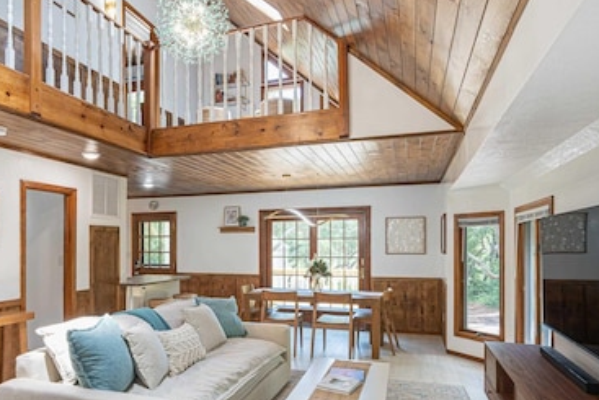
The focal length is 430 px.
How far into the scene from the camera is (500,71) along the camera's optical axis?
2411 mm

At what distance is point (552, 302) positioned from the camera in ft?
10.4

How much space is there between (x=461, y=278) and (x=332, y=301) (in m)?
1.68

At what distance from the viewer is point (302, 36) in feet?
15.3

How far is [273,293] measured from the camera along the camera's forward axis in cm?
553

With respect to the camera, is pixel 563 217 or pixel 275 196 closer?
pixel 563 217

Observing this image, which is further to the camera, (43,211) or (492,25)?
(43,211)

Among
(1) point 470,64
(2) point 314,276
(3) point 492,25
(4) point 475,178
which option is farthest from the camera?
(2) point 314,276

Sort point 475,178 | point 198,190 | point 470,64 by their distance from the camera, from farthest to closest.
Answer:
point 198,190 → point 475,178 → point 470,64

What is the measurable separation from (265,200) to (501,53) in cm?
536

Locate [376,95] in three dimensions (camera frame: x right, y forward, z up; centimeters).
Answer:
(63, 390, 88)

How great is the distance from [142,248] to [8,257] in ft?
14.1

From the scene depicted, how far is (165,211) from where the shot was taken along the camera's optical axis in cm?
785

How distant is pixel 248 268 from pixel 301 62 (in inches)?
148

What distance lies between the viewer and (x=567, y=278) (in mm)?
2942

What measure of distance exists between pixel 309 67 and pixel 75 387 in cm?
353

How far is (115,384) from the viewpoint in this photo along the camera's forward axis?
7.56 feet

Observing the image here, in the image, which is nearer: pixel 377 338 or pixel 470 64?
pixel 470 64

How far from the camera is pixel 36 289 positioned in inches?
201

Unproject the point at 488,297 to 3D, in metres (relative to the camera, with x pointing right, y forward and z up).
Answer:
(2.20, 5.30, -1.19)

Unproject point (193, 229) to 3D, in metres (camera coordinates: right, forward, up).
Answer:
(-1.99, 7.70, -0.56)

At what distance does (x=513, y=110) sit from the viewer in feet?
7.29

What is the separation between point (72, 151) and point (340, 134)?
99.8 inches
